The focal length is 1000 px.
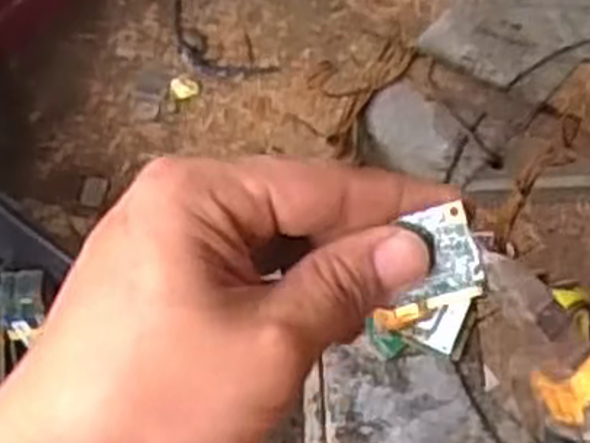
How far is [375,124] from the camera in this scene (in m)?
0.51

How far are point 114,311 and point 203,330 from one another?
0.02 m

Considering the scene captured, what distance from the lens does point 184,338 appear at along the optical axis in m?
0.24

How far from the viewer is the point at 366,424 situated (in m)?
0.45

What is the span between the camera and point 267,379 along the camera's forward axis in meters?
0.24

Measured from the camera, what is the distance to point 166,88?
932mm

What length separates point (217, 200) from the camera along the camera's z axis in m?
0.26

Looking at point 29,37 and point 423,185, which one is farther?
point 29,37

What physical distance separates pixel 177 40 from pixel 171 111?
3.26 inches

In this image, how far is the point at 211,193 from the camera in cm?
25.5

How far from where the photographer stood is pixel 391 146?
1.648ft

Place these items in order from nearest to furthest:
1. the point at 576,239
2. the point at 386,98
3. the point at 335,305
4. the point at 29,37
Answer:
the point at 335,305 < the point at 386,98 < the point at 576,239 < the point at 29,37

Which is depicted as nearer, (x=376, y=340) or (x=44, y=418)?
(x=44, y=418)

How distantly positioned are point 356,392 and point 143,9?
0.62m

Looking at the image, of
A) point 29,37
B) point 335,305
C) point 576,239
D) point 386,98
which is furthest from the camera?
point 29,37

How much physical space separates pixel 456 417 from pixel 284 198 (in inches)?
8.69

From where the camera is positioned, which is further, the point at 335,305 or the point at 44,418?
the point at 335,305

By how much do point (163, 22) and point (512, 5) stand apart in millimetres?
498

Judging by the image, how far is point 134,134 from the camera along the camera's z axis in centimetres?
90.8

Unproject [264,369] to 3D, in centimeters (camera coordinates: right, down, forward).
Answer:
(-0.7, 3.5, 23.8)

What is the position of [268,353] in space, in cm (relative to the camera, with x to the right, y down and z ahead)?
(-0.6, 3.1, 23.9)

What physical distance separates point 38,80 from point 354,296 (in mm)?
741

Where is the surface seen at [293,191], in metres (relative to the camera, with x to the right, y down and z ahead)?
(0.000, -0.008, 0.262)
